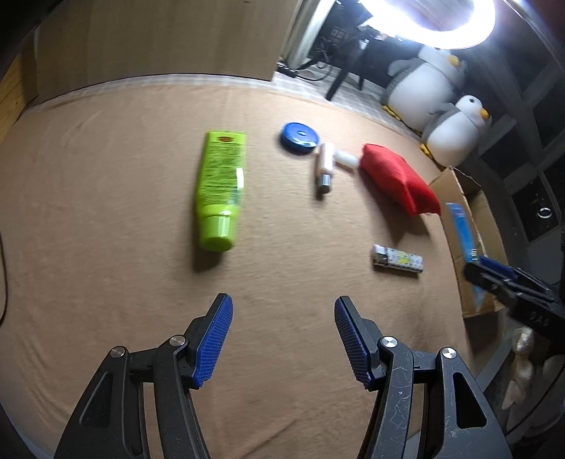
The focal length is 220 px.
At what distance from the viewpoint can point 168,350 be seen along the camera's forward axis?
0.067 m

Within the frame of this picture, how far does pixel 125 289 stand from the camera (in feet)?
0.460

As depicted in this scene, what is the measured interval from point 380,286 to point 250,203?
16.1 cm

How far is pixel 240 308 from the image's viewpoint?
0.166m

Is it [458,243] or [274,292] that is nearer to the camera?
[274,292]

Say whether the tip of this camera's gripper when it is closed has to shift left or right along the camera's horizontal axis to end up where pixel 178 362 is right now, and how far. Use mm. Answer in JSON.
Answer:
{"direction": "left", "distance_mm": 39}

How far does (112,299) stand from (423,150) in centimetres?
59.8

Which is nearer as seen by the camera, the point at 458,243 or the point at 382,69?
the point at 458,243

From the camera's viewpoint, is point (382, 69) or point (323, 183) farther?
point (382, 69)

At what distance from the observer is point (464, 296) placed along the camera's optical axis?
0.250 m

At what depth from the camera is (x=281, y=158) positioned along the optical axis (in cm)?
24.3

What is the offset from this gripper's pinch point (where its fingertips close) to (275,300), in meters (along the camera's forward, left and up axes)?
(0.047, 0.007, -0.015)

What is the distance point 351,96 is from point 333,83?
0.095 m

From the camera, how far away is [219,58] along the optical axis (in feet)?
0.873

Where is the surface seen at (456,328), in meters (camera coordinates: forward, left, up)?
(0.232, -0.259, -0.132)

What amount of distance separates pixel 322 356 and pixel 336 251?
4.03 inches

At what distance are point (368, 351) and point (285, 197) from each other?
0.178 m

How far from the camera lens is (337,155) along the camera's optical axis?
0.265 meters

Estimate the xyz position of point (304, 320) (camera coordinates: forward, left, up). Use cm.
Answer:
(17.8, -1.7, -6.8)

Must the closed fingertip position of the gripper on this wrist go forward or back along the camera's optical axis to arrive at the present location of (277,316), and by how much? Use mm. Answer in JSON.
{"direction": "forward", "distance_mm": 42}

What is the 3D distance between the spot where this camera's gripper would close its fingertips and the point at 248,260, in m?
0.064

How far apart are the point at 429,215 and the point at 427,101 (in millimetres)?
295

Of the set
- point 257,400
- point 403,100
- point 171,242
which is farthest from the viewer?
point 403,100

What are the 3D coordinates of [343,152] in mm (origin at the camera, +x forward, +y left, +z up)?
(266, -78, 117)

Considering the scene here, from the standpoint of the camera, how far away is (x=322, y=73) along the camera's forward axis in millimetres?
407

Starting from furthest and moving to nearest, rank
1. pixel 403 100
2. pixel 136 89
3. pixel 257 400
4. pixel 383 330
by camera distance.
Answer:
pixel 403 100 → pixel 136 89 → pixel 383 330 → pixel 257 400

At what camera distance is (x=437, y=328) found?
220 mm
